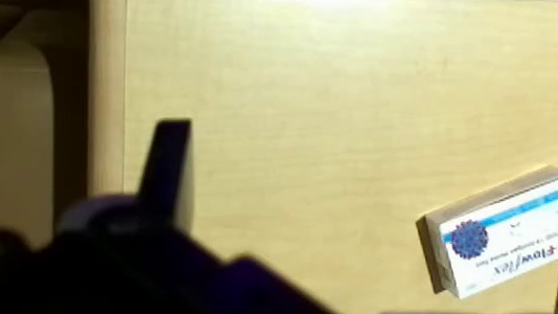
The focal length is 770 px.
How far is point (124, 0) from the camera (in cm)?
54.5
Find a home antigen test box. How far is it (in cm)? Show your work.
Location: (510, 229)
Endpoints: (491, 190), (523, 272)
Span in pixels = √((523 - 491)² + (272 - 190)²) = 88 px
Physical span ≈ 6.9 cm
Depth = focal length × physical span / span in pixels = 770 × 6.9 / 88 = 60.4 cm
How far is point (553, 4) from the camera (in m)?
0.624
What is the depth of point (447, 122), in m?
0.615
